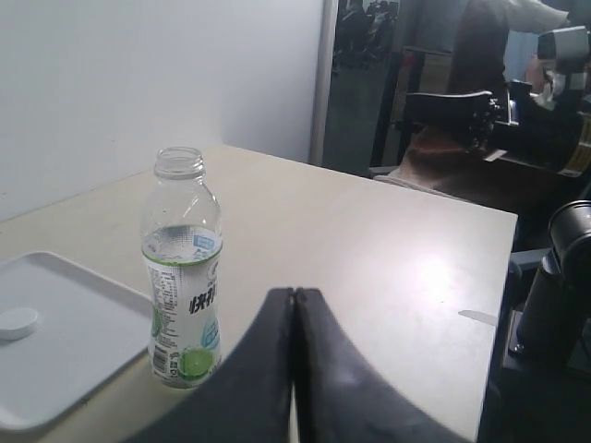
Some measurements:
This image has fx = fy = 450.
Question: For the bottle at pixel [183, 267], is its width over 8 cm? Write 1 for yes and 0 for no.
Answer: 0

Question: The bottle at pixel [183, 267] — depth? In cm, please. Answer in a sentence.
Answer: I'd estimate 37.7 cm.

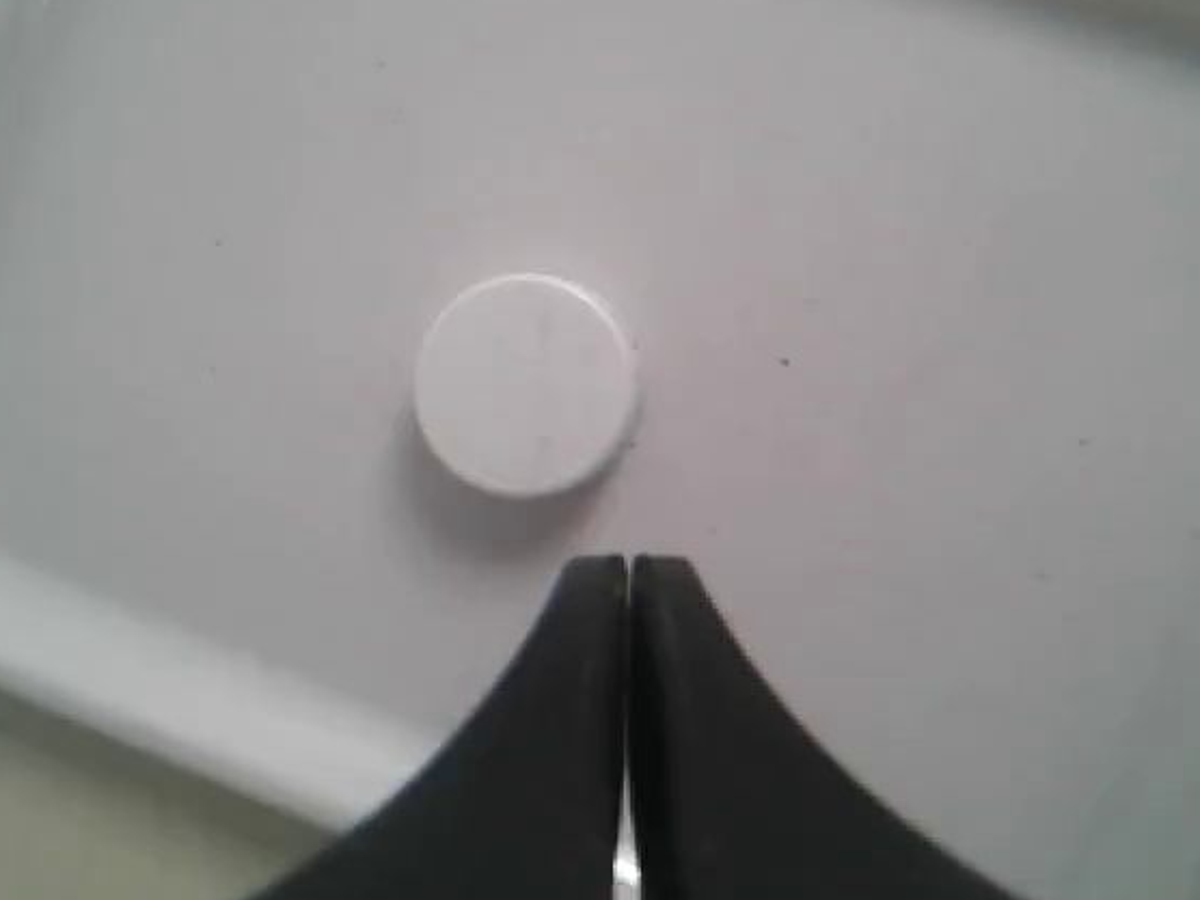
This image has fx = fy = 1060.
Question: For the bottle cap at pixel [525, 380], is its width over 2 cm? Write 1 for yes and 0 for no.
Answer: 1

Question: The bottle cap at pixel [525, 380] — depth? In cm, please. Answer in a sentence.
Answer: I'd estimate 19.7 cm.

